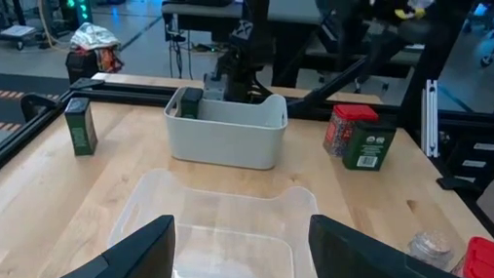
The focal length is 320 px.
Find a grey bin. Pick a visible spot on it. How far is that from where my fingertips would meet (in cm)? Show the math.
Where the fingertips would meet: pixel (240, 234), depth: about 11.0 cm
Grey bin: pixel (233, 136), depth: about 48.5 cm
Forward = object depth - fingertip depth = 48.5 - 11.0 = 37.5 cm
Right of the fingertips: about 2.4 cm
Down from the fingertips: about -8.4 cm
Total distance = sqrt(forward^2 + right^2 + down^2) = sqrt(37.5^2 + 2.4^2 + (-8.4)^2) = 38.5 cm
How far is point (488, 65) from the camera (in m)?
3.79
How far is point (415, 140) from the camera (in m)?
0.63
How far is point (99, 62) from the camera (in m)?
2.59
